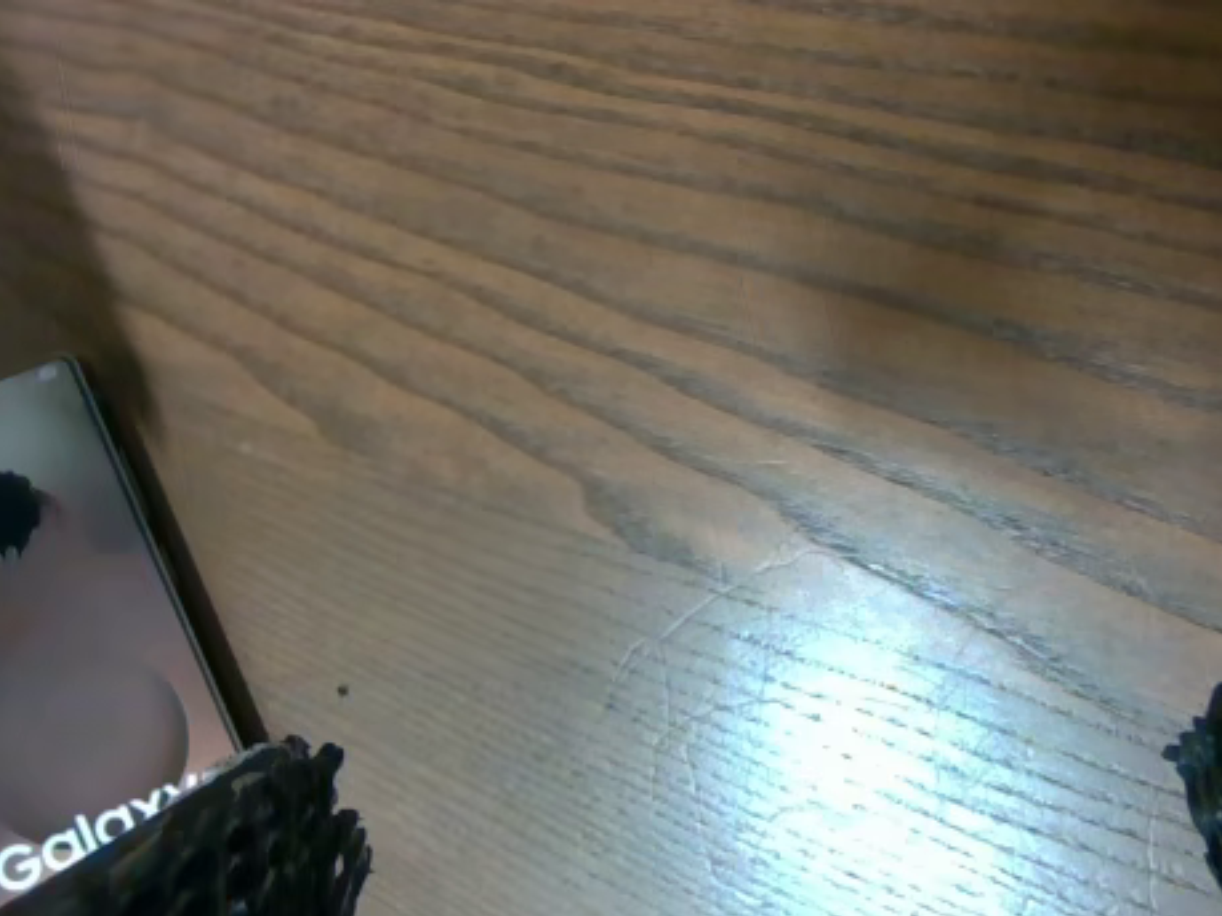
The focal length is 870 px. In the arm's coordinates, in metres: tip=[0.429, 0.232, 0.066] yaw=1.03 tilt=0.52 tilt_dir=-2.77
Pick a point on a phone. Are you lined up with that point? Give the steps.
Phone: pixel (33, 640)
Going straight down, the gripper lands at: (893, 622)
Gap right in the image ≈ -0.232 m
Gap up in the image ≈ -0.029 m
Image right, in the arm's axes = (cos(yaw), sin(yaw)) = (cos(1.03), sin(1.03)) = (0.515, 0.857)
Image up, in the arm's axes = (-sin(yaw), cos(yaw)) = (-0.857, 0.515)
Move = gap right × image right + gap up × image up = -0.232 × (0.515, 0.857) + (-0.029) × (-0.857, 0.515) = (-0.095, -0.214) m
Target = tip + move = (0.429, 0.232) + (-0.095, -0.214) = (0.334, 0.018) m
Length of the move = √((-0.095)² + (-0.214)²) = 0.234 m
Lined up (within 0.02 m)? 0.234 ≥ 0.02, so no
